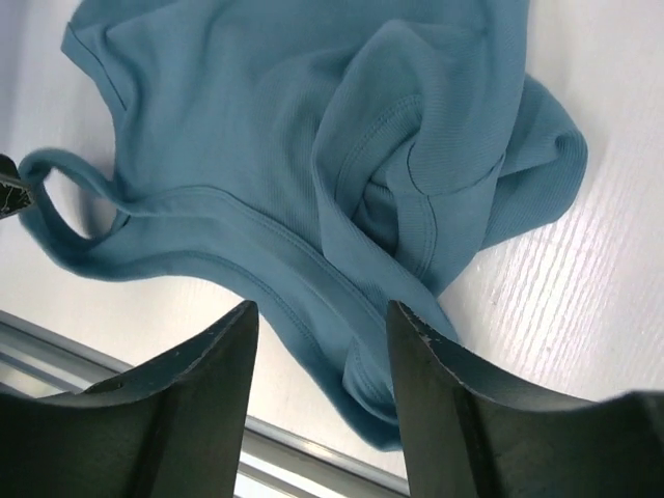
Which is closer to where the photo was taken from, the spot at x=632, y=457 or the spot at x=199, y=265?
spot at x=632, y=457
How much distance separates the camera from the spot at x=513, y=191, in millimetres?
204
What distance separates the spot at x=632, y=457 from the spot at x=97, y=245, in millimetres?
312
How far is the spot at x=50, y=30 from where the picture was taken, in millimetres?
292
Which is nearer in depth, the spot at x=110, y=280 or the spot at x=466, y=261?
spot at x=466, y=261
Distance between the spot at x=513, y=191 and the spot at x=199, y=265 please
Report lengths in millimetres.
200
